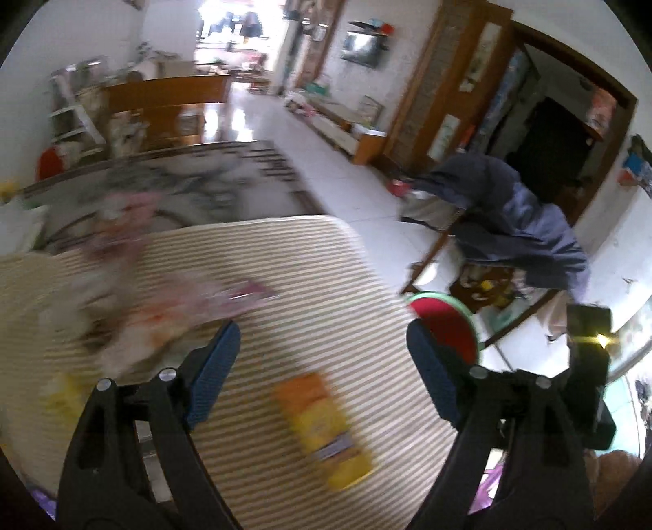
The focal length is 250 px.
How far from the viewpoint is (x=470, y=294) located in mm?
667

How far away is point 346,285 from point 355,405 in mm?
184

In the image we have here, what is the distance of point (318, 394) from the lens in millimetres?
229

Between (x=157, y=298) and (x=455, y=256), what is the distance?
83.26 inches

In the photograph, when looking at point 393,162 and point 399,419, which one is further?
point 393,162

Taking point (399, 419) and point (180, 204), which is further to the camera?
point (180, 204)

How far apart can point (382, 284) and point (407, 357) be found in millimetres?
130

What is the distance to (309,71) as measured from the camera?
3.269 metres

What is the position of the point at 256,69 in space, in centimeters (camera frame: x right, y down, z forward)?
(-137.5, -373.1, 388.4)

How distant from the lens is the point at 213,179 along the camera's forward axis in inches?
19.11

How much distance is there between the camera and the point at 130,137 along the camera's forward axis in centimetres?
48.5

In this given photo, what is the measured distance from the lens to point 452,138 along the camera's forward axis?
1.869 metres

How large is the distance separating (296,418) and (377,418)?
0.364 feet

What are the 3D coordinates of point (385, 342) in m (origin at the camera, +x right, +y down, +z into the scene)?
(0.087, 0.123, 0.334)

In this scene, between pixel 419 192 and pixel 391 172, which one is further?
pixel 391 172

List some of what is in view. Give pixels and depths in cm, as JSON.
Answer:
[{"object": "yellow-orange snack packet", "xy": [322, 428], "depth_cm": 20.5}, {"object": "striped mat", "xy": [310, 261], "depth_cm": 40.1}]

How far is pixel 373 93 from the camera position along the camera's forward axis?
2496 millimetres

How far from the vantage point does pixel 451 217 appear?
668 millimetres
